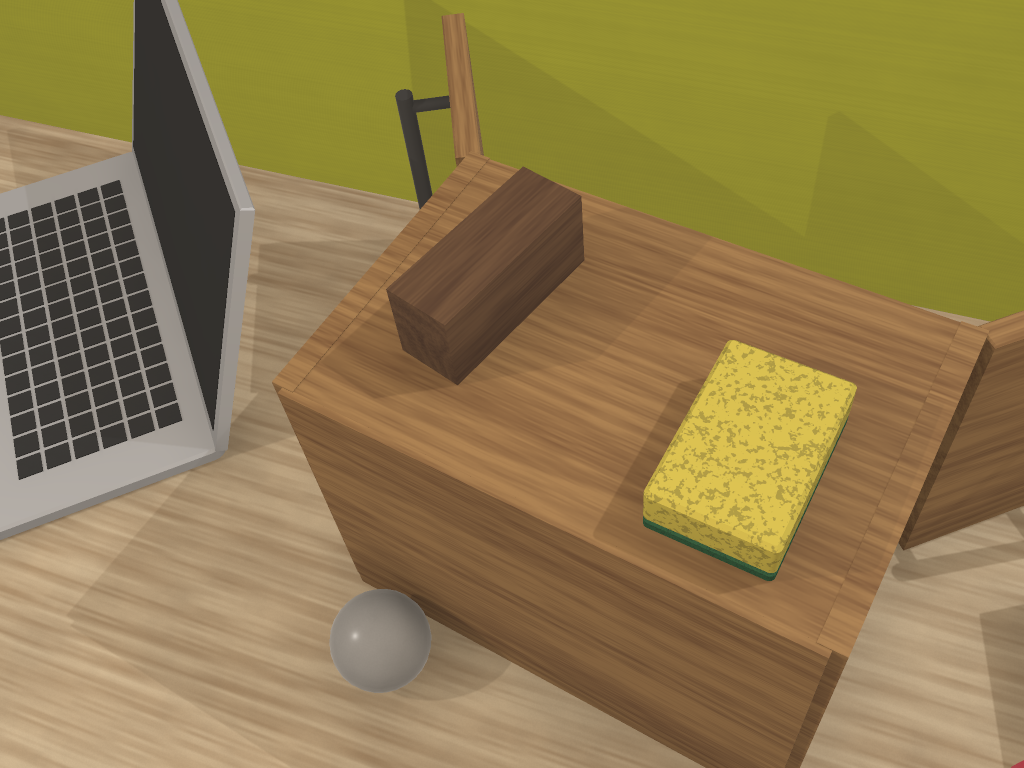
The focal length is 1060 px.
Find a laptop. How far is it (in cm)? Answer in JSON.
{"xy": [124, 298], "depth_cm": 79.2}
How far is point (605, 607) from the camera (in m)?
0.474
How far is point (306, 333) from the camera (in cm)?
77.2
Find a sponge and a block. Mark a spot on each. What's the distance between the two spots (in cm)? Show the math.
Sponge: pixel (748, 458), depth ≈ 41.8 cm
Block: pixel (488, 274), depth ≈ 46.5 cm
Difference across the image ≈ 12.9 cm
Depth difference = 46.5 − 41.8 = 4.7 cm
Total distance = √(difference across the image² + depth difference²) = √(12.9² + 4.7²) = 13.7 cm
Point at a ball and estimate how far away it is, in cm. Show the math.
Pixel: (380, 640)
Opposite edges: (380, 589), (380, 692)
Apparent size = 692 − 589 = 103 px
Physical size ≈ 5.5 cm
Distance from the camera = focal length × physical size ÷ apparent size = 1060 × 5.5 ÷ 103 = 56.6 cm
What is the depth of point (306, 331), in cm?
77.3
